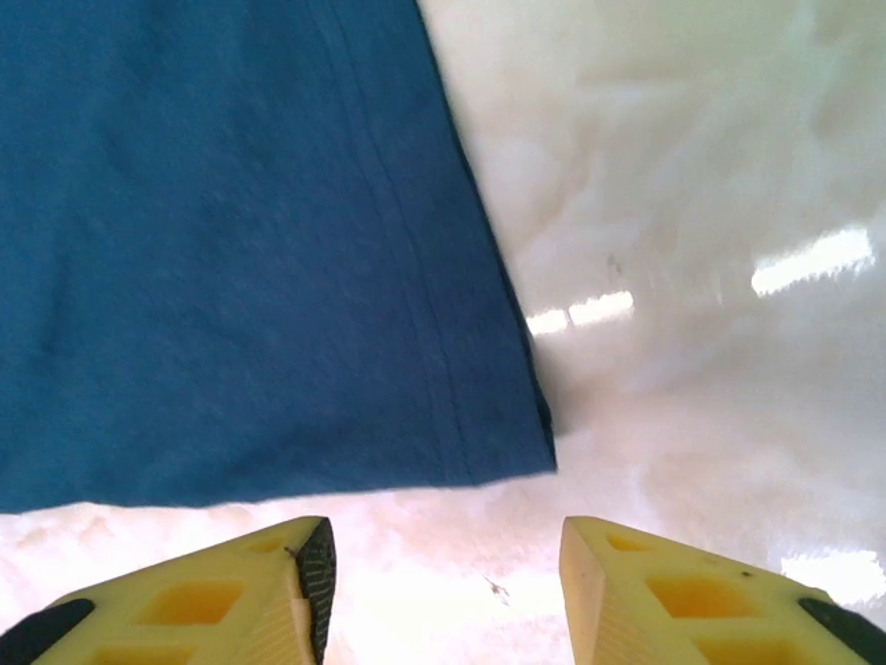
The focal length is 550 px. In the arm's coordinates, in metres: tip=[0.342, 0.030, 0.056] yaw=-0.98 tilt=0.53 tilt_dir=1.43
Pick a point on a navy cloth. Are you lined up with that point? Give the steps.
Navy cloth: pixel (259, 305)
Spot straight below the gripper: (510, 471)
Error right in the image: about -0.075 m
Error up in the image: about 0.038 m
Image right, in the arm's axes = (cos(yaw), sin(yaw)) = (cos(-0.98), sin(-0.98)) = (0.557, -0.830)
Image up, in the arm's axes = (-sin(yaw), cos(yaw)) = (0.830, 0.557)
Move = error right * image right + error up * image up = -0.075 * (0.557, -0.830) + 0.038 * (0.830, 0.557) = (-0.010, 0.083) m
Target = tip + move = (0.342, 0.030) + (-0.010, 0.083) = (0.332, 0.113) m
Distance to move = sqrt((-0.010)^2 + 0.083^2) = 0.084 m
Lined up (within 0.02 m)? 0.084 >= 0.02, so no
